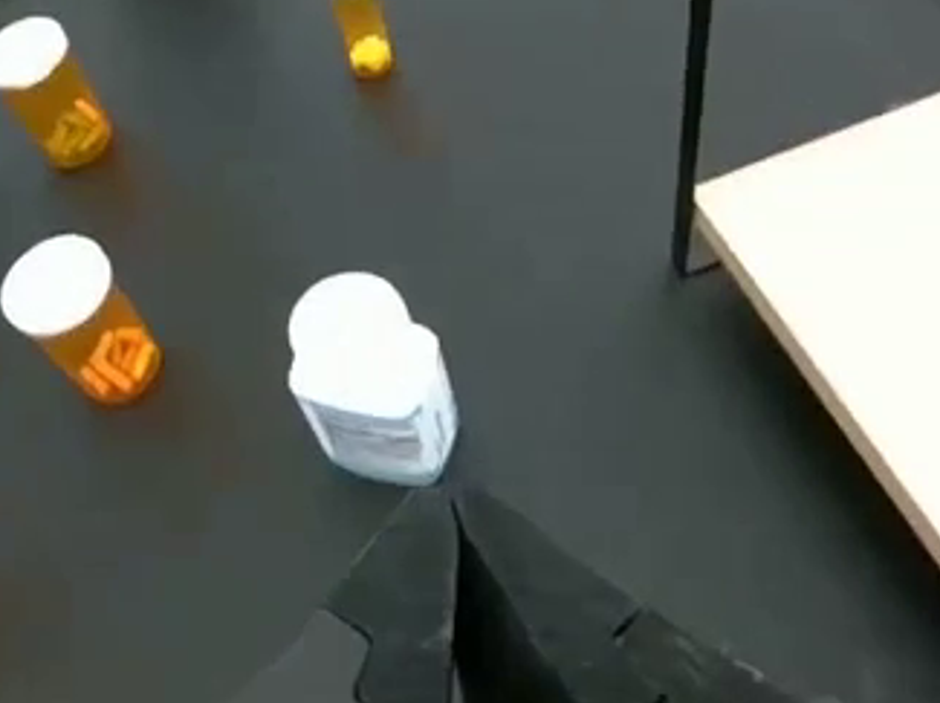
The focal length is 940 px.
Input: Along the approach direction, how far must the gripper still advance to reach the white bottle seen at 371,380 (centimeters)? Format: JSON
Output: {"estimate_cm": 19.4}
